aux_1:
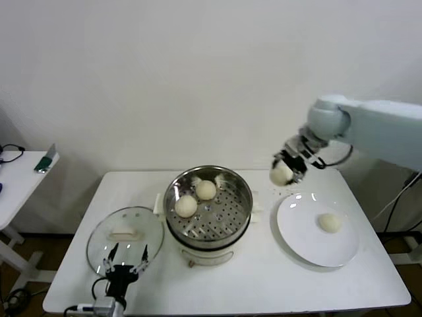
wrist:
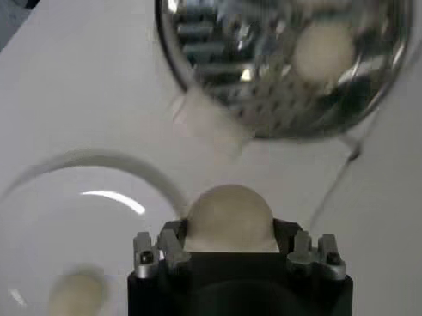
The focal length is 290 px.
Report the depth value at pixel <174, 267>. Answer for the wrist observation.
About 14.4 cm
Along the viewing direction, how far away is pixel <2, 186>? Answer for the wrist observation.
About 42.1 cm
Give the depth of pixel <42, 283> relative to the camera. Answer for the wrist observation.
About 44.3 cm
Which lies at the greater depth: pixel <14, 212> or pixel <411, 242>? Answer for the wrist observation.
Pixel <411, 242>
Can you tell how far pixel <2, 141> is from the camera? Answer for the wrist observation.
About 41.7 cm
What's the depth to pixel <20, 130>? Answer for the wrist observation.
About 42.2 cm
